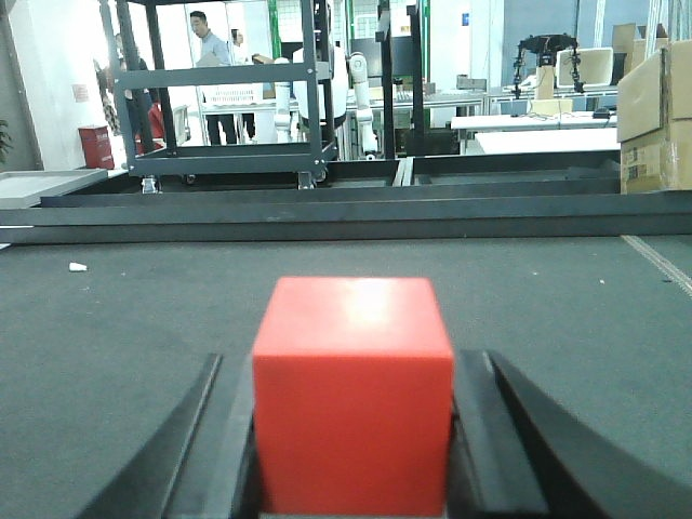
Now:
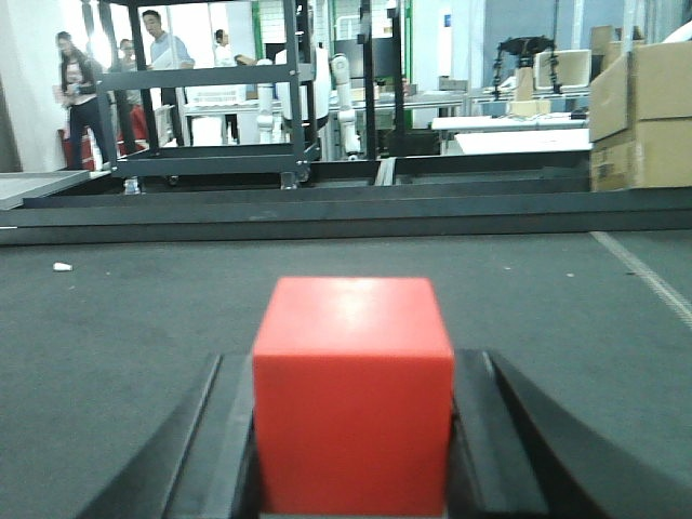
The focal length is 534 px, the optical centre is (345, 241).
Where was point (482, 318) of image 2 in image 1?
[510, 326]
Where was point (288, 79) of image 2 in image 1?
[305, 78]
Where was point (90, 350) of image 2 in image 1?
[103, 355]
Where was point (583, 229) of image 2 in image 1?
[614, 233]
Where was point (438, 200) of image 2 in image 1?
[461, 201]
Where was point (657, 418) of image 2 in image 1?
out of view
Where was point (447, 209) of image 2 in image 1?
[470, 210]
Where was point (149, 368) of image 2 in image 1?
[163, 374]
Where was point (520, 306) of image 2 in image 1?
[550, 314]
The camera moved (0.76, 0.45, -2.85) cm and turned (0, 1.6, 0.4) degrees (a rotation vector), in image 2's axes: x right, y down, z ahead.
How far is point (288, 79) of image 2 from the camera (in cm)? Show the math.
In image 1: (305, 78)
Lens distortion: small
Corrected for the turn = (305, 78) rotated by (0, -1.6, -0.4) degrees = (289, 78)
Parallax in x = 289 − 288 = 1 px, too small to triangulate
Estimated depth ≈ 173.2 cm
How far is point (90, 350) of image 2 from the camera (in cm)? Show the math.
In image 1: (103, 355)
Lens distortion: small
Corrected for the turn = (103, 355) rotated by (0, -1.6, -0.4) degrees = (86, 358)
Parallax in y = 358 − 350 = 8 px, too small to triangulate
Estimated depth ≈ 70.1 cm
